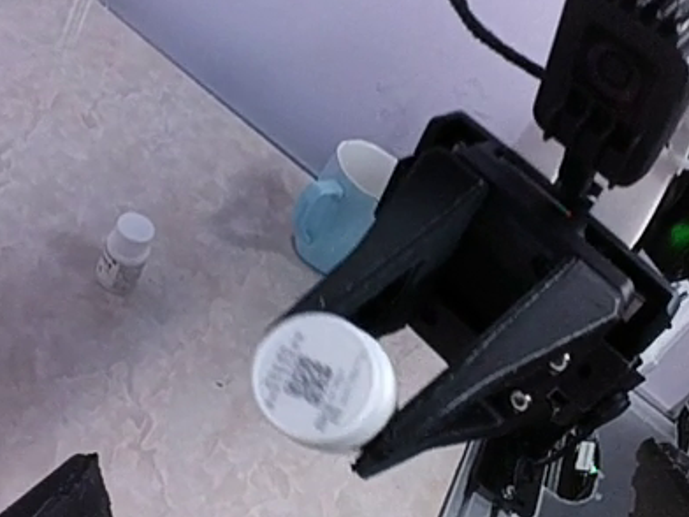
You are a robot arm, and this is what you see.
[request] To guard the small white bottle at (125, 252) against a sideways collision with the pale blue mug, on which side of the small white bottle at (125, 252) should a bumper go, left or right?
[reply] right
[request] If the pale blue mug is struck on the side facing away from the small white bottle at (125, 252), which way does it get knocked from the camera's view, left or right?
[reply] left
